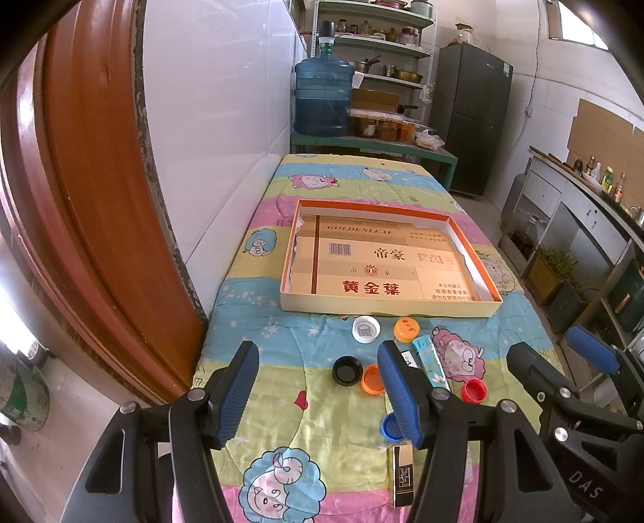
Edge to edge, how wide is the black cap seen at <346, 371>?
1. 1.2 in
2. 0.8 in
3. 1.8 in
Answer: 1
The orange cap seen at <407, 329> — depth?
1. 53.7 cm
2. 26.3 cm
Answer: 2
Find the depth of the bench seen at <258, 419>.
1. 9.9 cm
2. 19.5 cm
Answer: 2
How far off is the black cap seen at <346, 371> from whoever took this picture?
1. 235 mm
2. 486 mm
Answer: 1
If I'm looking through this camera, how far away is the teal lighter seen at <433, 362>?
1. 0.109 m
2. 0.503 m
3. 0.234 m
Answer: 3
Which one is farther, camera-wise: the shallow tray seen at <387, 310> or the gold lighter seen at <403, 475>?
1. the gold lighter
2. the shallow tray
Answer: 2
